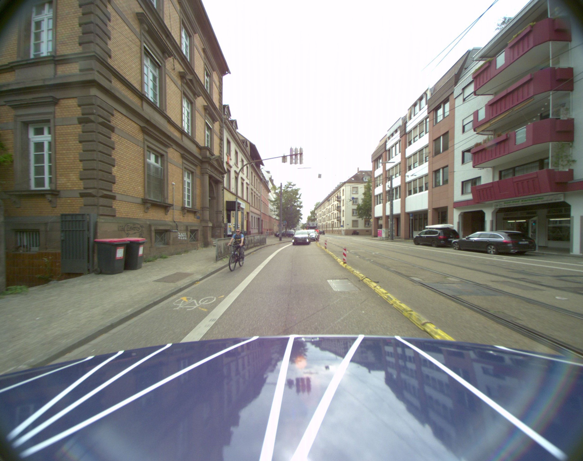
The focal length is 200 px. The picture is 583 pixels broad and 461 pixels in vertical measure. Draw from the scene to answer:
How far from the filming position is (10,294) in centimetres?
435

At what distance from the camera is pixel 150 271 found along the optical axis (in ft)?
24.3

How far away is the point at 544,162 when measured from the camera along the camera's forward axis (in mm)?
12748

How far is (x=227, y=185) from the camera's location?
20.4 m

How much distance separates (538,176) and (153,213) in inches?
798

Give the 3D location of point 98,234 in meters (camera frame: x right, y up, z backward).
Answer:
(-6.08, -0.05, -6.40)

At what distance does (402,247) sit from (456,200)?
21.8ft

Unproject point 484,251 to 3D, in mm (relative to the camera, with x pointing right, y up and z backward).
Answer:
(12548, -1193, -13365)

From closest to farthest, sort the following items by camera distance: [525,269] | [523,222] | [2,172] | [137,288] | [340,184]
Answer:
1. [137,288]
2. [2,172]
3. [525,269]
4. [523,222]
5. [340,184]

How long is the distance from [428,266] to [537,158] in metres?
11.8

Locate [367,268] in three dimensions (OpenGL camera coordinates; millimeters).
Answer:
(3155, -1486, -8626)

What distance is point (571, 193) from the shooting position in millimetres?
11161

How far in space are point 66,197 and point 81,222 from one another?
57.4 inches

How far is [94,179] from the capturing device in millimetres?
6460

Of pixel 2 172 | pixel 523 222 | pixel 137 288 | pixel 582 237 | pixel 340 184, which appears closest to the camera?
pixel 137 288

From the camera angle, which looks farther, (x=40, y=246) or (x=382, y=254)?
(x=382, y=254)

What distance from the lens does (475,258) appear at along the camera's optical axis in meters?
11.3

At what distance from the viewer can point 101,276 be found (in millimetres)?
6014

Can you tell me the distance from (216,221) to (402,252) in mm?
14134

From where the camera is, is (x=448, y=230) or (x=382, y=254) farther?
(x=448, y=230)

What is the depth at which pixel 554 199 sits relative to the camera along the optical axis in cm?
1182

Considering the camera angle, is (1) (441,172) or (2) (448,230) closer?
(2) (448,230)

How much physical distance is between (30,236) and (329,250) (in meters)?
14.9
